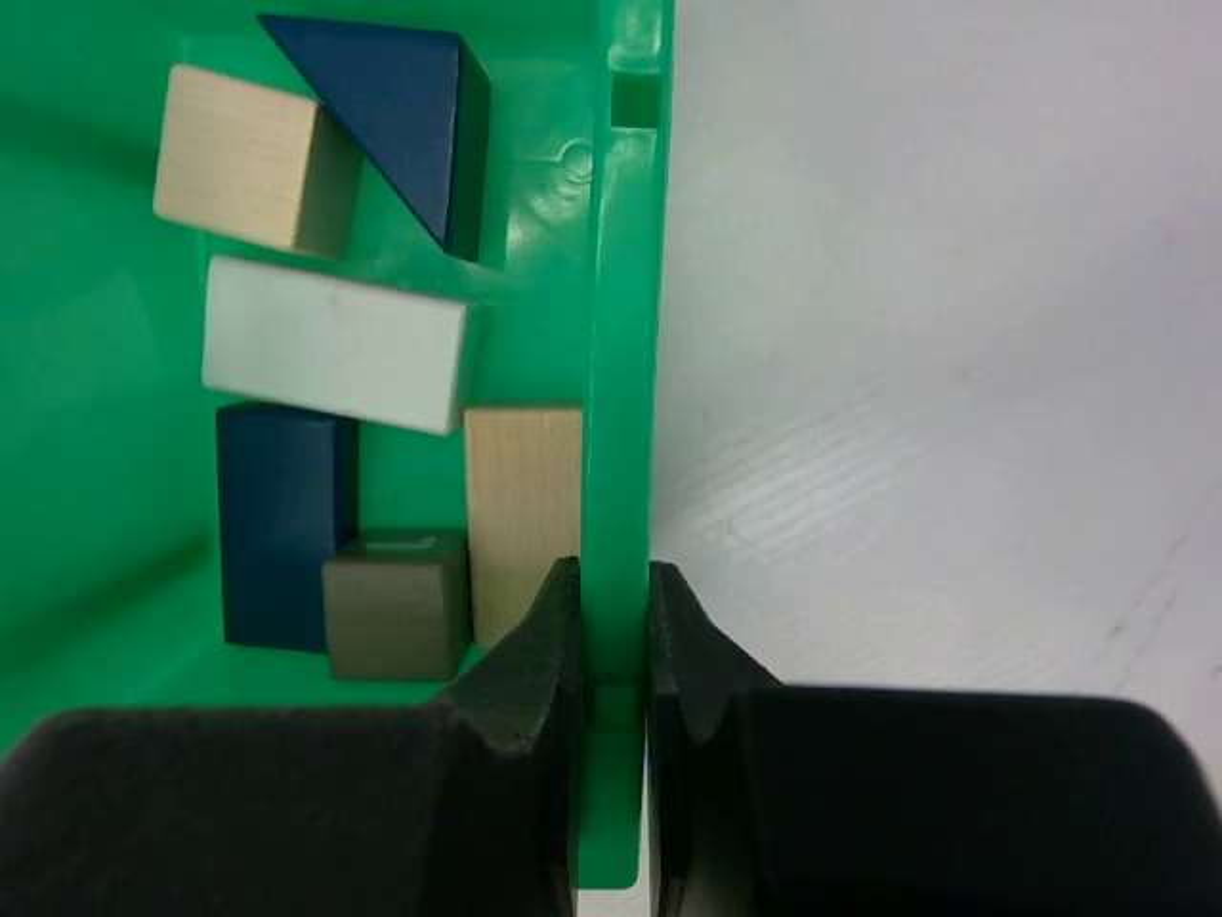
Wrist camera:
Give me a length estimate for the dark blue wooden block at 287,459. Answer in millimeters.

63 mm.

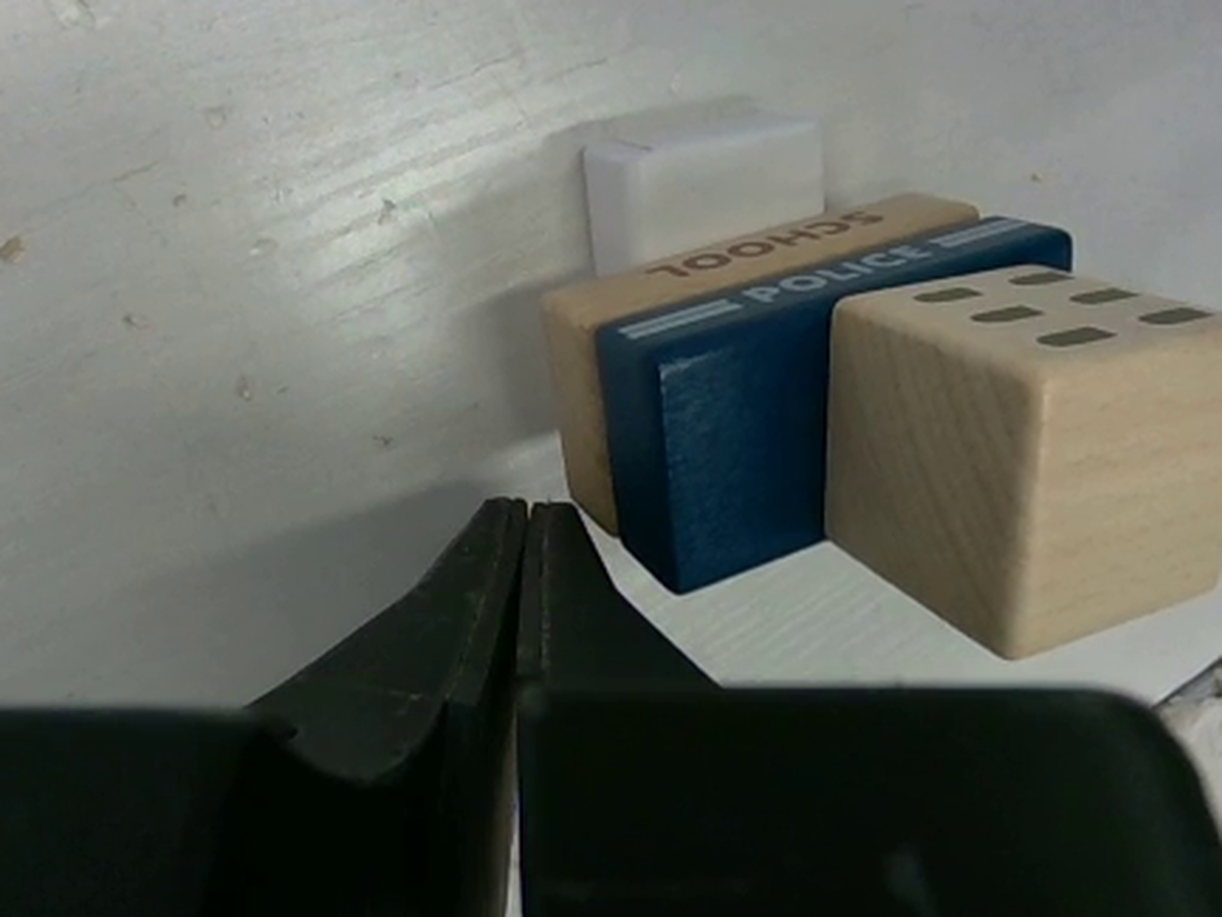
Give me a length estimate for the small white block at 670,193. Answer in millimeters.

31 mm.

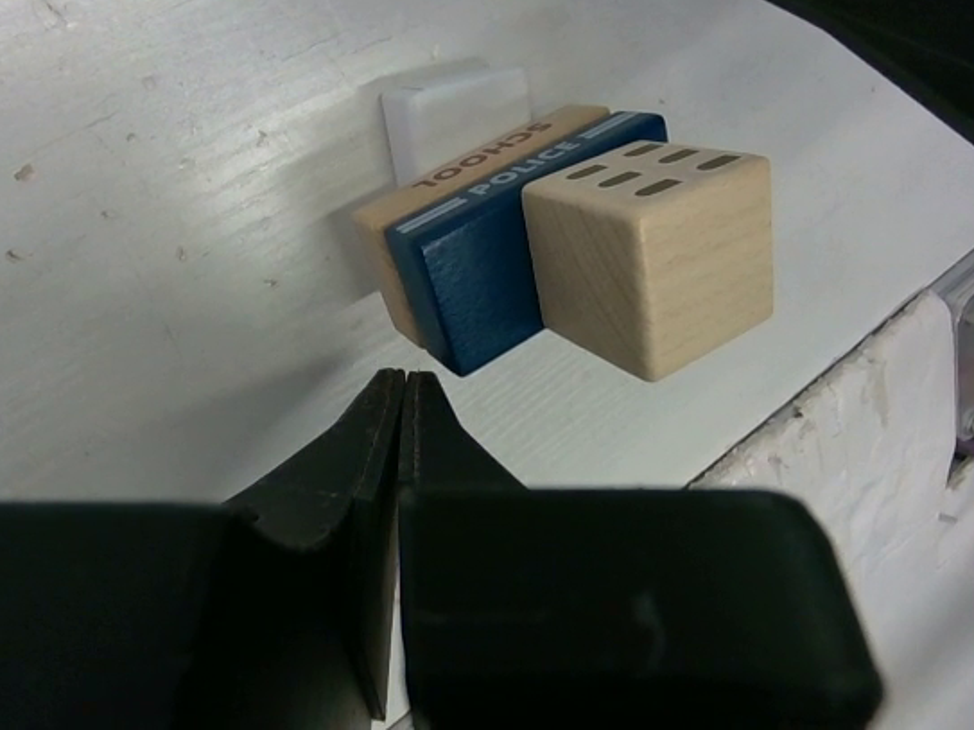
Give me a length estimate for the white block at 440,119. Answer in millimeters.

32 mm.

